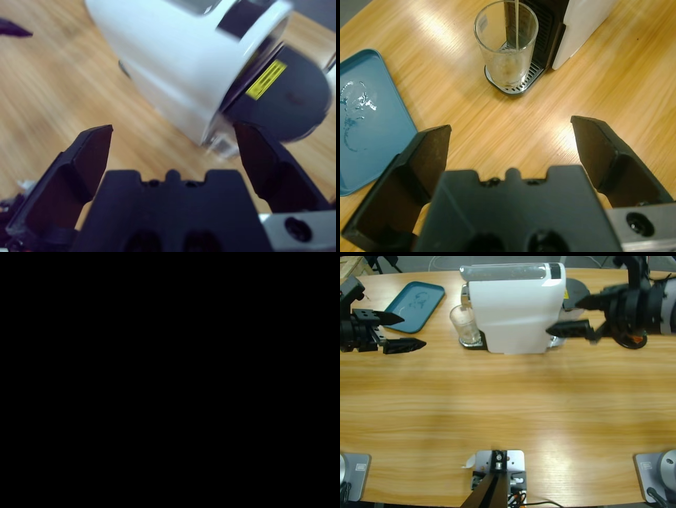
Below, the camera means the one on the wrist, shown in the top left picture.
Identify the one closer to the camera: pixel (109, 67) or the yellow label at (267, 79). the yellow label at (267, 79)
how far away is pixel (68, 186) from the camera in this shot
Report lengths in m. 0.07 m
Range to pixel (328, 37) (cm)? 34 cm
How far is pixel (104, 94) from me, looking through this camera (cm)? 36 cm
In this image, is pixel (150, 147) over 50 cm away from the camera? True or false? false
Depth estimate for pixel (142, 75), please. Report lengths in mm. 213 mm
